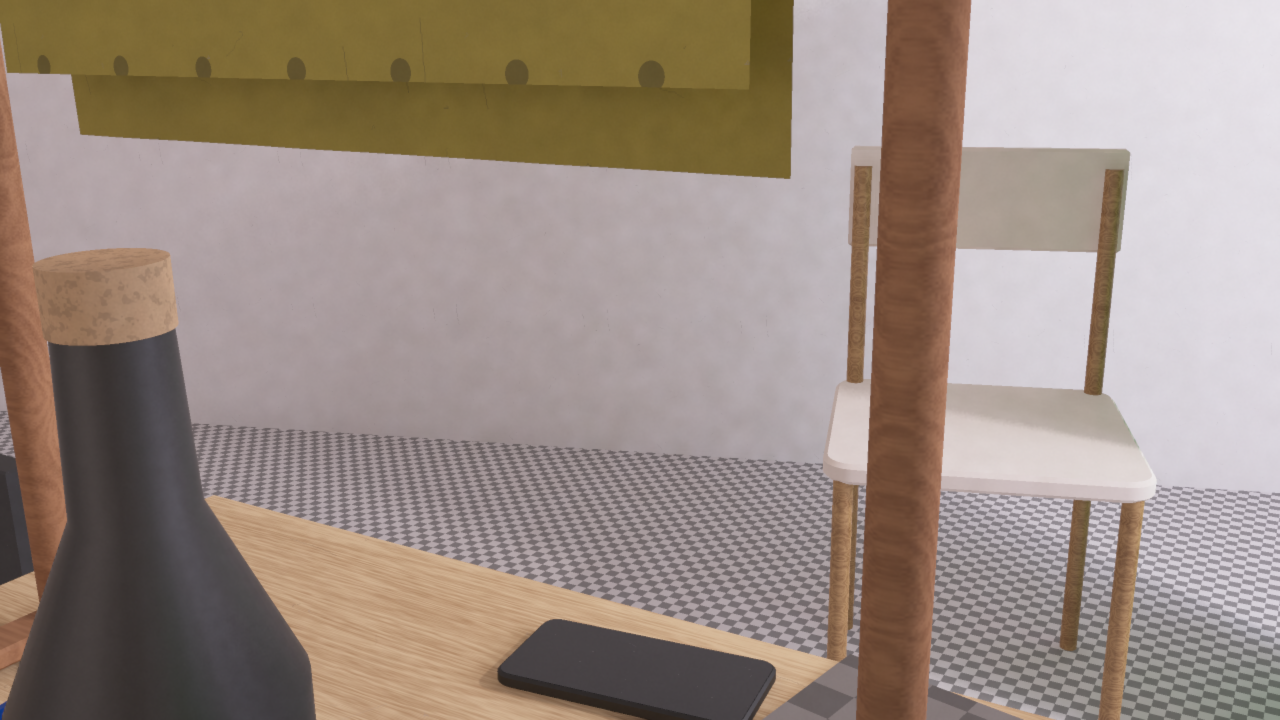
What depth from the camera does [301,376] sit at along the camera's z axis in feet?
10.320

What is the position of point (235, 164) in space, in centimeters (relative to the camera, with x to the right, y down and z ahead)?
(-102.5, -49.5, 301.8)

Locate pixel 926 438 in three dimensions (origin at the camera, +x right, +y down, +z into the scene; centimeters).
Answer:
(9.6, 2.6, 39.7)

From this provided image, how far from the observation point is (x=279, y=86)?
54.5cm

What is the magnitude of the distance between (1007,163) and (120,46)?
155.3 centimetres

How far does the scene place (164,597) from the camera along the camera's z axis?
0.286m

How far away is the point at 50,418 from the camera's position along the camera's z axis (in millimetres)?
682

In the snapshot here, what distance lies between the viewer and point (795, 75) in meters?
2.672

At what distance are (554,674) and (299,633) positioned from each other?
0.561ft

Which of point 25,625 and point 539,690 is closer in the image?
point 539,690

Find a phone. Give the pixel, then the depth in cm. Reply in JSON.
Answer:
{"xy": [637, 674], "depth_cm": 65.4}

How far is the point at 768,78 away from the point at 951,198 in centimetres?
8.5

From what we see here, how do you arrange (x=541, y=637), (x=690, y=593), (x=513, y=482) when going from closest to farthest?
1. (x=541, y=637)
2. (x=690, y=593)
3. (x=513, y=482)

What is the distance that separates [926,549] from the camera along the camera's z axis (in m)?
0.410

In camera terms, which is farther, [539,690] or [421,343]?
[421,343]

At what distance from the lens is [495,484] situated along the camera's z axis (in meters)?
2.803

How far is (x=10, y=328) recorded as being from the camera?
659 mm

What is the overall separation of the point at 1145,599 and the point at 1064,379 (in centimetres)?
65.2
